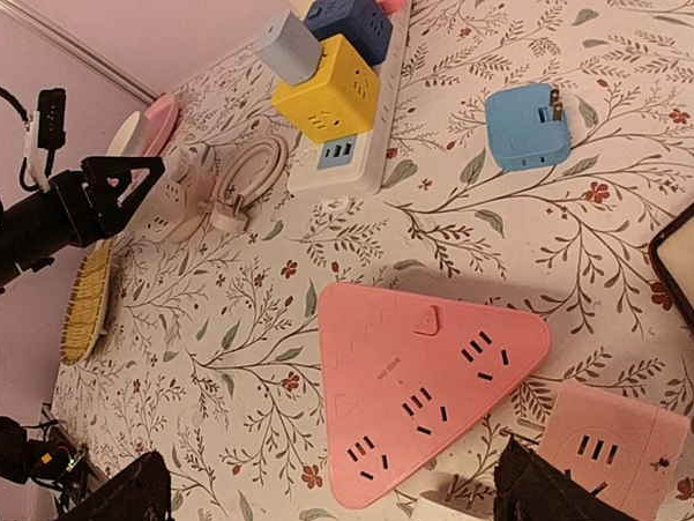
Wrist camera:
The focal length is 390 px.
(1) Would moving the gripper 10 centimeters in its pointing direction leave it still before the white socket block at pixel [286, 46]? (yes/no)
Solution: Yes.
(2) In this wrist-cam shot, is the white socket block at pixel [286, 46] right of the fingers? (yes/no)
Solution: No.
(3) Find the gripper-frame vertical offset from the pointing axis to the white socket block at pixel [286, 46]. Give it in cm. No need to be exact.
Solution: 13 up
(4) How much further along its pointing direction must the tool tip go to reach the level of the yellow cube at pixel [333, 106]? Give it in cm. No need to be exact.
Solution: 24
